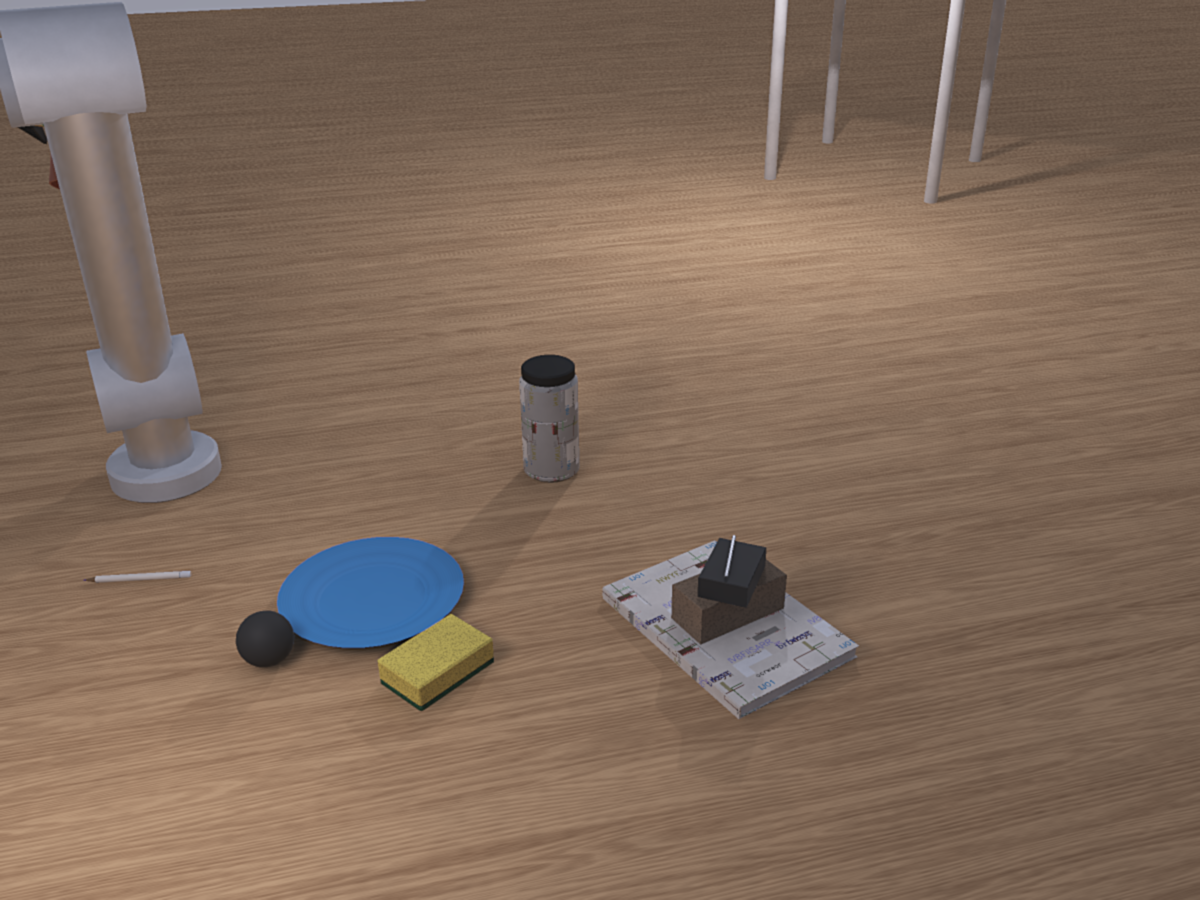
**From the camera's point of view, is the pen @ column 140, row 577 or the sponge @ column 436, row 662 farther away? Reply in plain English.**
In terms of distance to the camera, between the sponge @ column 436, row 662 and the pen @ column 140, row 577 the larger belongs to the pen.

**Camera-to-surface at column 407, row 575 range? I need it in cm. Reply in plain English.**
In this image, the depth of the surface at column 407, row 575 is roughly 126 centimetres.

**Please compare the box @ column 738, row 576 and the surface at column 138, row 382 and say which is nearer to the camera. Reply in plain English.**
The box @ column 738, row 576 and the surface at column 138, row 382 differ in depth, and the closer of them is the box @ column 738, row 576.

